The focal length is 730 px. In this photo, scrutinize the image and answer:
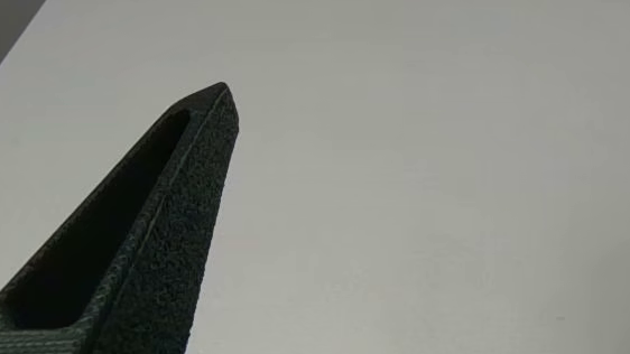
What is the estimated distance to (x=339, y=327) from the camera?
0.25m

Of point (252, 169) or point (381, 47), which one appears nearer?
point (252, 169)

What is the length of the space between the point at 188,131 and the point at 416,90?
0.22m

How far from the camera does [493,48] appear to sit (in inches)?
12.78

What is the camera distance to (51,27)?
0.44 m

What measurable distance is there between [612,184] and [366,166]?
0.10 metres

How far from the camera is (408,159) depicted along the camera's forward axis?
0.971 feet

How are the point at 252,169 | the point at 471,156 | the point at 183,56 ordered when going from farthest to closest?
1. the point at 183,56
2. the point at 252,169
3. the point at 471,156

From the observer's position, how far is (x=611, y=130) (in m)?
0.27

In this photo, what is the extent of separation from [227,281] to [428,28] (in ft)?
0.51

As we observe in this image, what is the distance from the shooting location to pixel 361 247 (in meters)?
0.27

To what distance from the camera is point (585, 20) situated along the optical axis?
319mm

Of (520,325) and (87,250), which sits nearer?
(87,250)

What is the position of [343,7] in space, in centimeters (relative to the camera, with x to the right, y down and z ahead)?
(1.6, -8.9, 37.8)

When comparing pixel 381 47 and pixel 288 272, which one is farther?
pixel 381 47

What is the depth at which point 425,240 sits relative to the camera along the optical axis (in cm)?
26.7

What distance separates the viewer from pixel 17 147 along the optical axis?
37.6cm

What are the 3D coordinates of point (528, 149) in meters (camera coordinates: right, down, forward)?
(0.086, -0.011, 0.280)

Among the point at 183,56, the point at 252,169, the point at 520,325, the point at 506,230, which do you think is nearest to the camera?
the point at 520,325

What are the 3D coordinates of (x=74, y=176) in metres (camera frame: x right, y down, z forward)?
(-0.103, -0.001, 0.348)

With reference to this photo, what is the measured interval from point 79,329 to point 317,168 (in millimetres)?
230

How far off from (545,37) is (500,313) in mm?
145

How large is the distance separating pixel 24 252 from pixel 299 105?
0.13 m
